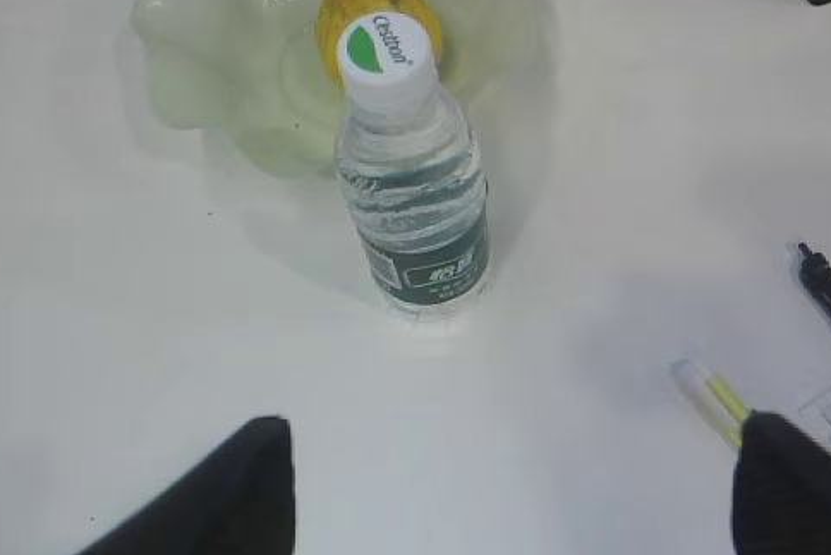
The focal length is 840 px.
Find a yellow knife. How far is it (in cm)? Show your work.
Pixel: (711, 394)
Edge pixels: (698, 413), (729, 384)
Apparent size = sqrt((729 - 698)^2 + (413 - 384)^2) = 42 px
Physical size: about 2.0 cm
Distance from the camera = focal length * physical size / apparent size = 840 * 2.0 / 42 = 40.0 cm
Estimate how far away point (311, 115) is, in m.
0.484
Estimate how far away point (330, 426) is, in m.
0.400
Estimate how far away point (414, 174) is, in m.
0.315
